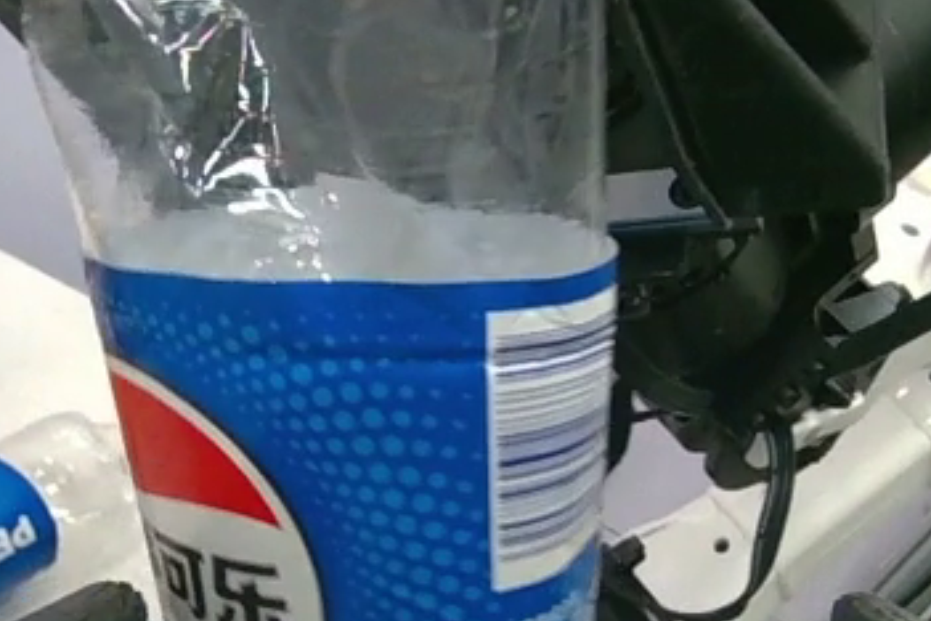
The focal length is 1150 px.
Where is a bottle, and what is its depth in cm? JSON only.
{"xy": [316, 1], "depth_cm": 11.0}
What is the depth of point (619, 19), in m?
0.130
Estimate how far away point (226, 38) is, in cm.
11.2
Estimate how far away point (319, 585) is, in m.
0.123
